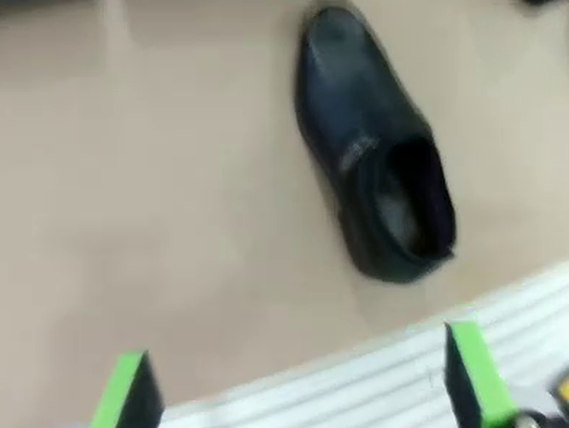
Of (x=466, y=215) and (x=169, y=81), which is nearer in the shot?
(x=169, y=81)

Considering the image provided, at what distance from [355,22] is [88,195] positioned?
0.288m

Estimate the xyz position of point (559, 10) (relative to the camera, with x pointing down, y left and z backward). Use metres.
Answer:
(-0.269, -0.368, -0.607)

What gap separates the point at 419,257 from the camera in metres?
0.415

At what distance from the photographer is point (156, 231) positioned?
434 millimetres

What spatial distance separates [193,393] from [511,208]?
0.377 meters

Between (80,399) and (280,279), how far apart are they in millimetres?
201

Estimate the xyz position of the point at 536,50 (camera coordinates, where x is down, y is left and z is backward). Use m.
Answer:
(-0.200, -0.311, -0.583)

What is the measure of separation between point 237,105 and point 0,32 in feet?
0.749

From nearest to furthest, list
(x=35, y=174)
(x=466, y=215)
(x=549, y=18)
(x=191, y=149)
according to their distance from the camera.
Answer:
(x=35, y=174)
(x=191, y=149)
(x=466, y=215)
(x=549, y=18)

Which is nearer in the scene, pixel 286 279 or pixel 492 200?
pixel 286 279

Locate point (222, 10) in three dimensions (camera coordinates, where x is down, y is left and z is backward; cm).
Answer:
(-19.0, 5.9, -47.1)

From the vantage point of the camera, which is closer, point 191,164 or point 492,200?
point 191,164

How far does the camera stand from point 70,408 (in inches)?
15.67

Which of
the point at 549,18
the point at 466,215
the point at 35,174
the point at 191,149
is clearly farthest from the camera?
the point at 549,18

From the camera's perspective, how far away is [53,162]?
414 mm

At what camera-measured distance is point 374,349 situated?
24.71 inches

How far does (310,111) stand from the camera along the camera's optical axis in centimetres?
46.1

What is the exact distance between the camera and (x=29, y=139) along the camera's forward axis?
0.410 metres

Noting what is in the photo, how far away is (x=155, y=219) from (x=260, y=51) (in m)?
0.182

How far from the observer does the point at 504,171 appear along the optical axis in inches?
21.41

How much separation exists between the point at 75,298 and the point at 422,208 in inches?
11.91

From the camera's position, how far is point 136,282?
0.425 m
